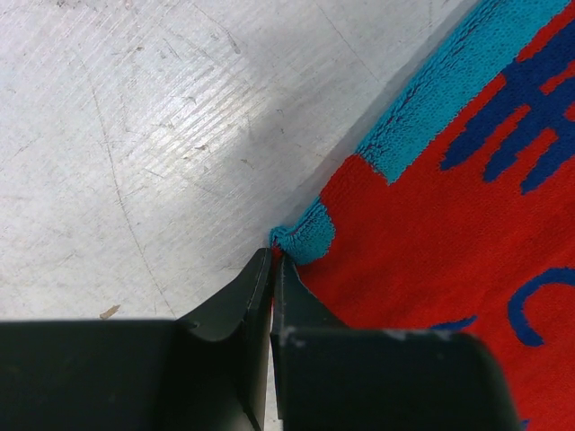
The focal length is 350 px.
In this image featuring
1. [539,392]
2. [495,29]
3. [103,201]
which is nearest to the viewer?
[495,29]

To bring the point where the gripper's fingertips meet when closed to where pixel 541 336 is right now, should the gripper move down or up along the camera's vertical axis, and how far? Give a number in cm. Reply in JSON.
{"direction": "down", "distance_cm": 3.8}

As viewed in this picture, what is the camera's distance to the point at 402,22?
0.394 ft

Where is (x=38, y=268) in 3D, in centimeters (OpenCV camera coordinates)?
(-10.9, 2.2, 15.4)

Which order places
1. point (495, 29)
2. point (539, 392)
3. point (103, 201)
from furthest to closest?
point (539, 392)
point (103, 201)
point (495, 29)

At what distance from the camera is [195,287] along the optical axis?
0.519 feet

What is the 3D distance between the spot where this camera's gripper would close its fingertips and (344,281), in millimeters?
32

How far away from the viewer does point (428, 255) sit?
147mm

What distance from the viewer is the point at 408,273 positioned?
15.0cm

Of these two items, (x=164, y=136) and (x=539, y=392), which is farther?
(x=539, y=392)

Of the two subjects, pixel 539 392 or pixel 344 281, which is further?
pixel 539 392

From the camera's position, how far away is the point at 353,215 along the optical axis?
142 mm

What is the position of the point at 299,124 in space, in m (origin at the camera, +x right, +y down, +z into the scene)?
(0.005, -0.036, 0.132)

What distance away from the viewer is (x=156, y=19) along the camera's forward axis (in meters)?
0.119

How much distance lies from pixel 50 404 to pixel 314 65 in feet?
0.401

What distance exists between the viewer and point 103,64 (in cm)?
12.4

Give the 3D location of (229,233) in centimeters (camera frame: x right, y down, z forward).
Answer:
(-2.4, 0.6, 14.9)

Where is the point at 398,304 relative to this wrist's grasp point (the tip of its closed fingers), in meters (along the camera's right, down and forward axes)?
(0.055, 0.020, 0.006)

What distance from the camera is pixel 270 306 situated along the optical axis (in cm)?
8.7

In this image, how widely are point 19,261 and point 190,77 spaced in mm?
110

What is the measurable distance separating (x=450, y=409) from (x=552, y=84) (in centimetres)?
14.1

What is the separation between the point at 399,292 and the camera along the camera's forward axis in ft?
0.502

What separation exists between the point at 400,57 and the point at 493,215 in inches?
2.85

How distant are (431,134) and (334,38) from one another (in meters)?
0.050

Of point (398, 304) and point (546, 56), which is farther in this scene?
point (398, 304)

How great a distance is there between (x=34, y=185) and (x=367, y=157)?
0.432ft

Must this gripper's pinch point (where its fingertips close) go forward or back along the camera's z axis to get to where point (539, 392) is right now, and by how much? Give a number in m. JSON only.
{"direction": "forward", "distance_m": 0.025}
